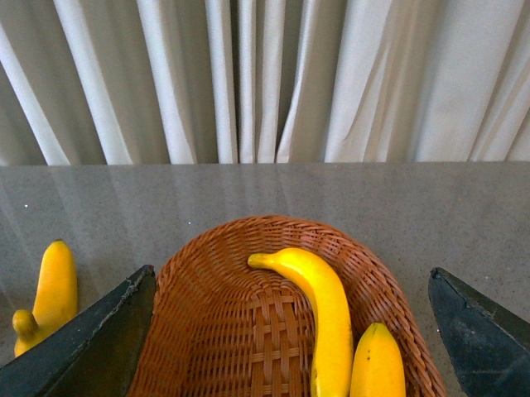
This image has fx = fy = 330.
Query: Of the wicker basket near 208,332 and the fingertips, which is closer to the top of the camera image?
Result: The fingertips are closer to the top edge than the wicker basket near 208,332.
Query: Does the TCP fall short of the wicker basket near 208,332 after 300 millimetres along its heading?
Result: No
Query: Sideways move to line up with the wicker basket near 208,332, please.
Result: From here, 64 millimetres to the left.
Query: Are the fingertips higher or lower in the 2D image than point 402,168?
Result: The fingertips are lower in the 2D image.
